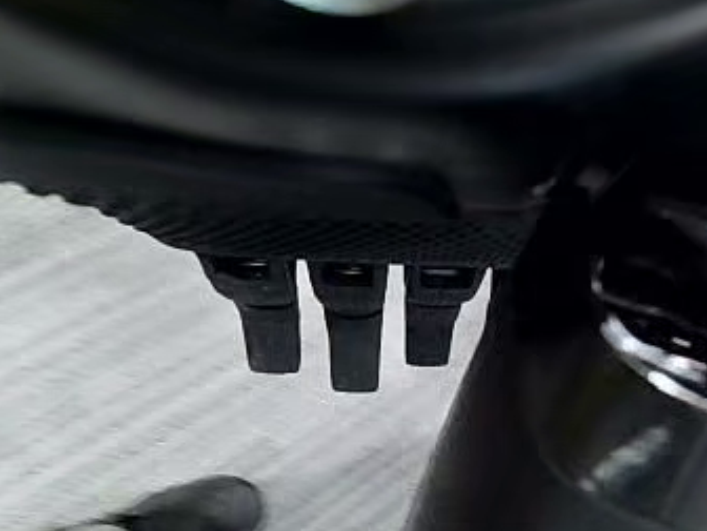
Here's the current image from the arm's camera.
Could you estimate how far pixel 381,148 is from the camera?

6 cm

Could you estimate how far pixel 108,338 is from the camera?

63 cm

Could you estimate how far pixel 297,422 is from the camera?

64 cm

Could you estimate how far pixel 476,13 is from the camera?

5 cm

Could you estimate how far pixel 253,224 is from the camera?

8 cm

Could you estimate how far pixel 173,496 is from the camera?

56 cm

